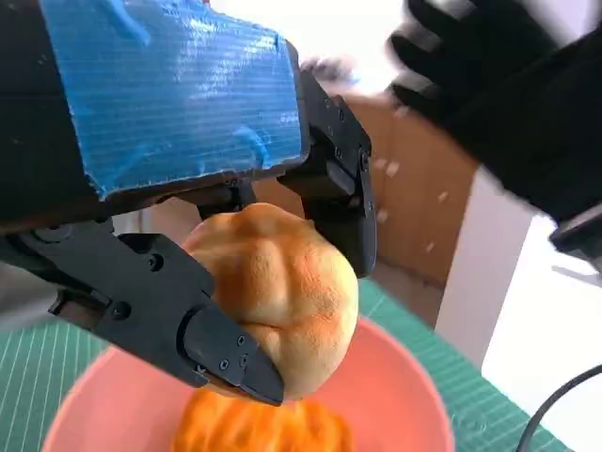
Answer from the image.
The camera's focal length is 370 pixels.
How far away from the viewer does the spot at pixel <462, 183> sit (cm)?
145.5 centimeters
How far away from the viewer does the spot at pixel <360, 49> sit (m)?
1.745 meters
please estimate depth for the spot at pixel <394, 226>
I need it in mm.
1746 millimeters
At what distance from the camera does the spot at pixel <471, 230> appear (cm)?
81.8 centimeters
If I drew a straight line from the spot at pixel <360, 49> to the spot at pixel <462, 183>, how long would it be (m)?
0.812 meters
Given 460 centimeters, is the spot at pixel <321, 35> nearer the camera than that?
yep
